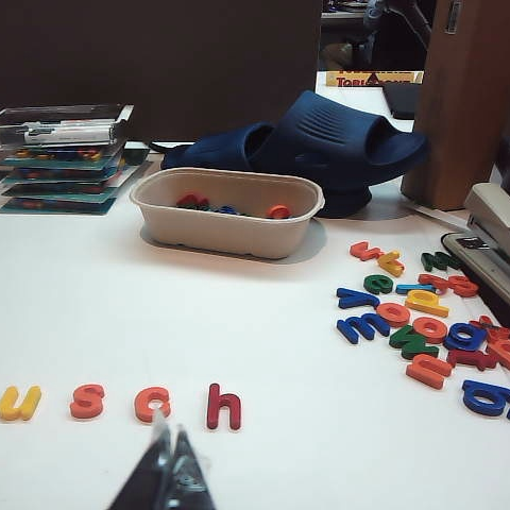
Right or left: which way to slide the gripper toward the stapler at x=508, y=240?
right
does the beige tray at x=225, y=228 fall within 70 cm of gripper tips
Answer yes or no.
yes
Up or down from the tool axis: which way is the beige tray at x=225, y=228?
Move down.
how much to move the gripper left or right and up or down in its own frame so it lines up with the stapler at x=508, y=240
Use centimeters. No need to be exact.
Shift 24 cm to the right and 11 cm down.
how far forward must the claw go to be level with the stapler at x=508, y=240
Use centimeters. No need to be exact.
28 cm more.
